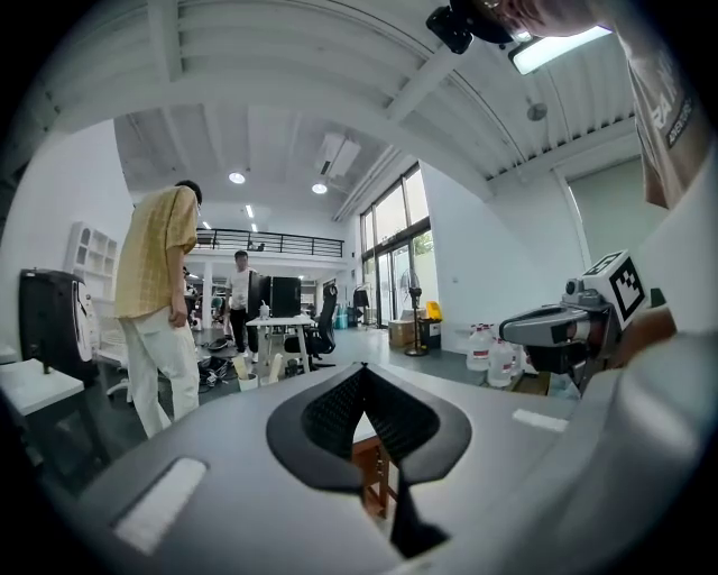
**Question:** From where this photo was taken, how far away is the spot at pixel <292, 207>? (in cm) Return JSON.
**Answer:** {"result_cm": 628.3}

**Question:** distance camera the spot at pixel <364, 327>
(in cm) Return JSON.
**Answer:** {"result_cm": 548.0}

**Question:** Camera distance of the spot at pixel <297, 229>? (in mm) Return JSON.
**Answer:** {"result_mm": 6487}

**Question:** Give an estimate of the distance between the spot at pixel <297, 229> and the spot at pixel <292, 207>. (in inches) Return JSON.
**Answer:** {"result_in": 38.2}

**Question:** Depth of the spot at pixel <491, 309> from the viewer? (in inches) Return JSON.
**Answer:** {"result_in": 82.9}

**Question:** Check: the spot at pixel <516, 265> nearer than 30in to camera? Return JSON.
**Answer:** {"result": false}

